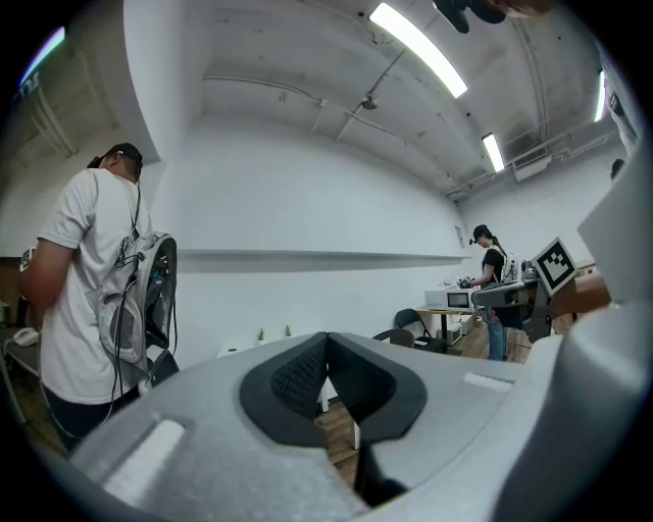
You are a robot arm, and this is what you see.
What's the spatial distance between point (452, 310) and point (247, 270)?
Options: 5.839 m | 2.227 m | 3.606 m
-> 2.227 m
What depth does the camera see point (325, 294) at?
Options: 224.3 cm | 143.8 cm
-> 143.8 cm
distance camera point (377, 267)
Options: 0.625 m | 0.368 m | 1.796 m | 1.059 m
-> 1.796 m
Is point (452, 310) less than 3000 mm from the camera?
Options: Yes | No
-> Yes
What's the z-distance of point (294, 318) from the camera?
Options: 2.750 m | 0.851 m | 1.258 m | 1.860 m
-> 1.258 m
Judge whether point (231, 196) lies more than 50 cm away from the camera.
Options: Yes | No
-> Yes
